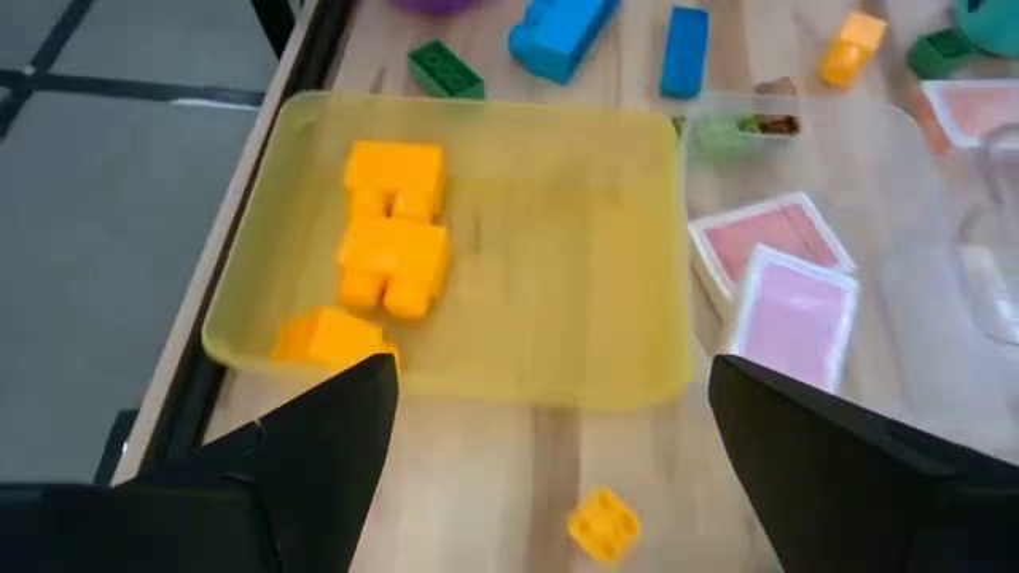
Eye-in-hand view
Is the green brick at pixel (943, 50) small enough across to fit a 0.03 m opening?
No.
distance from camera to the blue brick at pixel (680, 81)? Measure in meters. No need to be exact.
Approx. 0.41 m.
